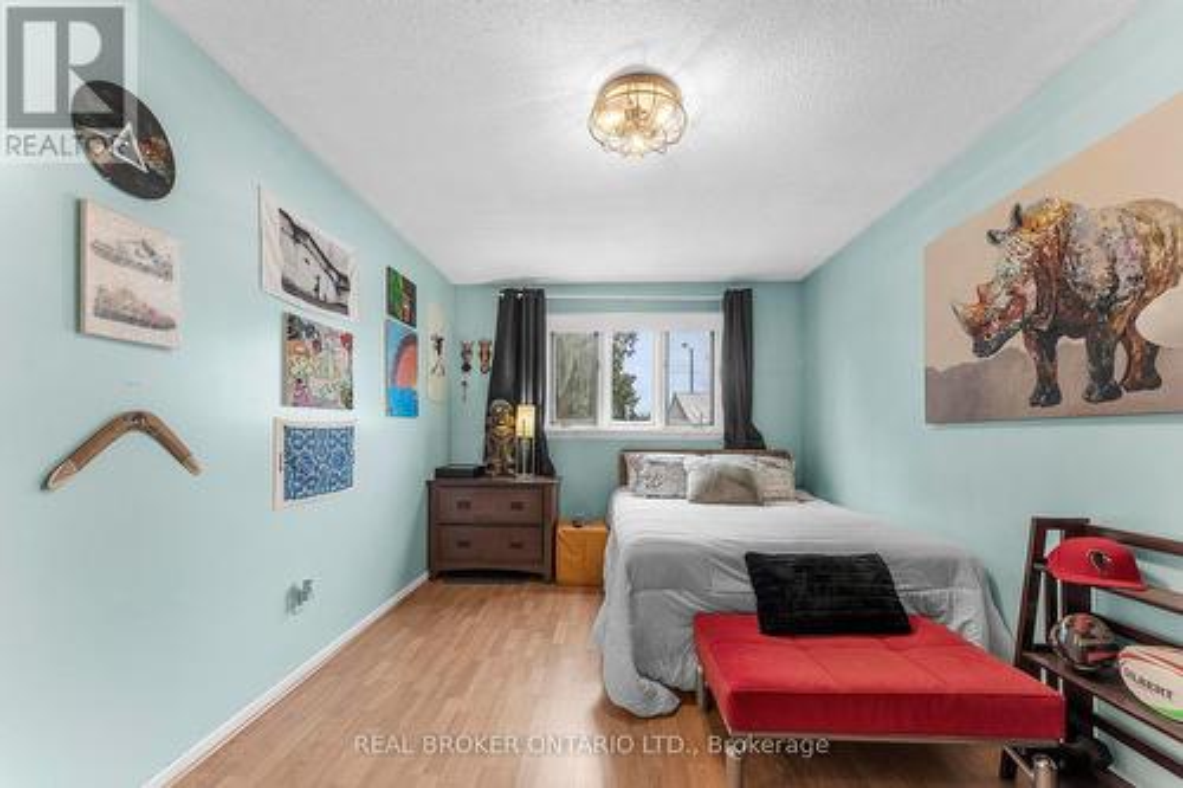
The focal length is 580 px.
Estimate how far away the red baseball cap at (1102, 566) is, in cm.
164.9
